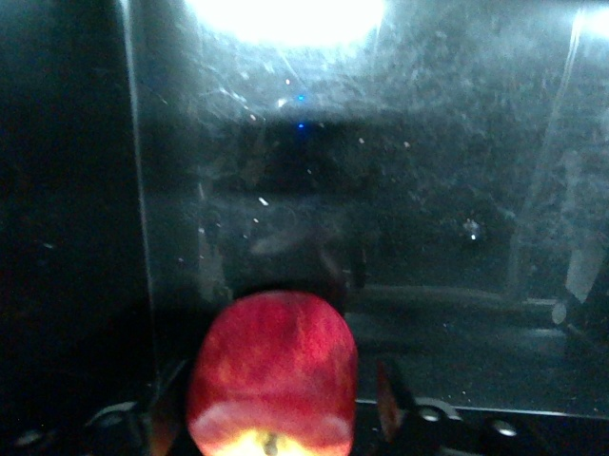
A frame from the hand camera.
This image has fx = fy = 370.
**6.9 centimeters: is point [356, 208] farther than that from the camera? (yes/no)**
yes

**Please estimate how far point [376, 98] lies from the apple @ [272, 375].**
around 11.0 centimeters

**Say the depth of the apple @ [272, 375].**
around 12.6 centimeters

**How far are point [80, 92] and point [351, 185] from each other?**
around 11.4 centimeters

**Is the camera more than 11 centimeters away from point [595, 360]? (yes/no)**
yes

